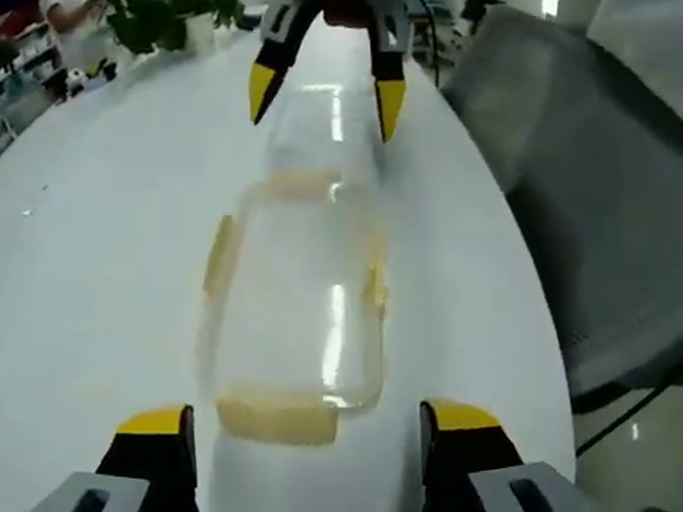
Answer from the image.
Measured in 3D, the distance from the point at (244, 95) to the white table at pixel (51, 277) is 14 inches.
Of the point at (88, 230) and the white table at pixel (51, 277), the one in front from the camera's view is the white table at pixel (51, 277).
The offset in depth of the point at (230, 8) relative to the point at (321, 237) is 14 inches.
The vector from the point at (230, 8) to the point at (417, 306) has a length of 34 inches.
